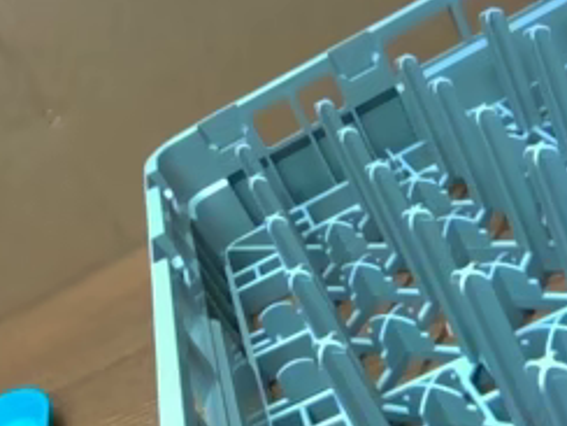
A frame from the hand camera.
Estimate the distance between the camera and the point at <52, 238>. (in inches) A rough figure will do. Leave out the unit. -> 25
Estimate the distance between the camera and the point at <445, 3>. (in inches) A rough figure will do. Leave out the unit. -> 19
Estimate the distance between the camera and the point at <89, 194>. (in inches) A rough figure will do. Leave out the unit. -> 24
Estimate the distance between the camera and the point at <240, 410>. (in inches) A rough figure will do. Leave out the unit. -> 13
